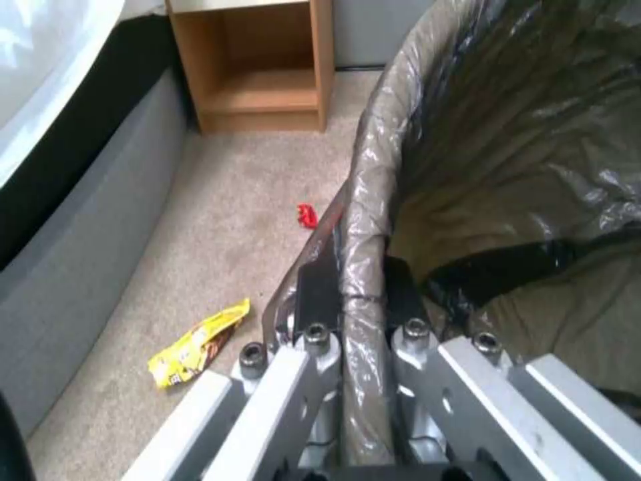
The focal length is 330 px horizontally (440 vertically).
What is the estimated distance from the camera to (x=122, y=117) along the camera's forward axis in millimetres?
696

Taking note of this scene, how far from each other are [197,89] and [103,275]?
0.503m

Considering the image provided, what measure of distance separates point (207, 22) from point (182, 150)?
0.302 metres

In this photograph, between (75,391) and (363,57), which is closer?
(75,391)

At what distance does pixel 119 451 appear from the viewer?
20.08 inches

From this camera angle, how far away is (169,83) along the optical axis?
0.866 m

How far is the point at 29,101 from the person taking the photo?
471 mm

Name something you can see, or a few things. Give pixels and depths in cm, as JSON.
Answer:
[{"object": "yellow wrapper", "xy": [199, 343], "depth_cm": 59.5}]

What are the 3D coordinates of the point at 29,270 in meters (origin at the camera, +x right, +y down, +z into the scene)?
(-0.445, 0.029, 0.499)

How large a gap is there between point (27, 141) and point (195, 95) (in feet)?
1.710

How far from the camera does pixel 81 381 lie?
1.913 feet

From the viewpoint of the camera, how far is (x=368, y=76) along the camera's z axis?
1137mm

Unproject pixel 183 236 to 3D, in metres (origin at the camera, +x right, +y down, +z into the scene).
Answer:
(-0.321, -0.015, 0.775)

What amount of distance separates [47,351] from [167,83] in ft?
1.812

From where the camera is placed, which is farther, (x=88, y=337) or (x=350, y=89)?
(x=350, y=89)

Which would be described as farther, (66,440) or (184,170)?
(184,170)

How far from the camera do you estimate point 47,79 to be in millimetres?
491

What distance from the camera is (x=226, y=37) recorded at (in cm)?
111.5
